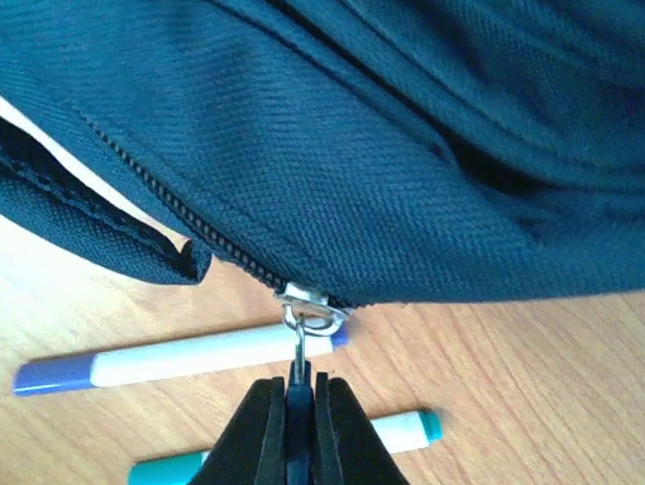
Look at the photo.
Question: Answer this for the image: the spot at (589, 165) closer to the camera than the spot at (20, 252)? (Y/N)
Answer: Y

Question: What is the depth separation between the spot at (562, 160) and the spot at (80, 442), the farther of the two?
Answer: About 3.2 inches further away.

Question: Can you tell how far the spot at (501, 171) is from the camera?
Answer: Around 4.4 inches.

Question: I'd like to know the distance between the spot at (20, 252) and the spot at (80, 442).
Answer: Roughly 3.2 inches.

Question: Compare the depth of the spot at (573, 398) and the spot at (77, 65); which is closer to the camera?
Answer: Closer: the spot at (77, 65)

